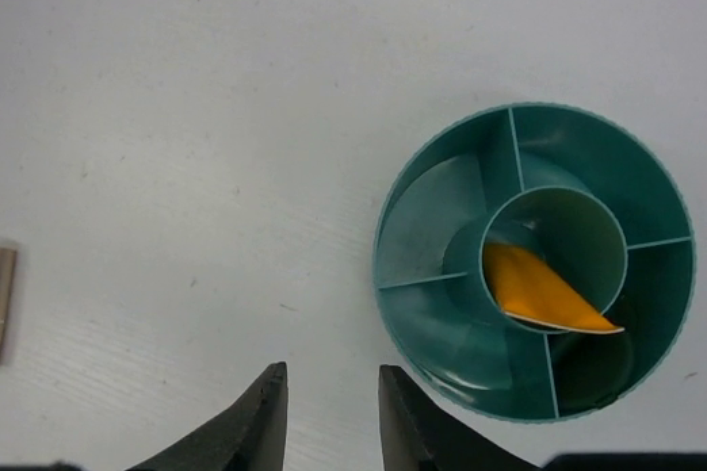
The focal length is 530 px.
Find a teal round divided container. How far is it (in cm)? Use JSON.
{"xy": [417, 236], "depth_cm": 31.9}
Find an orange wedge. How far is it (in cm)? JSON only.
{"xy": [545, 293], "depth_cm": 22.9}
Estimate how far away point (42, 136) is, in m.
0.347
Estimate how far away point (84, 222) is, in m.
0.345
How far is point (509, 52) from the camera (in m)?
0.336
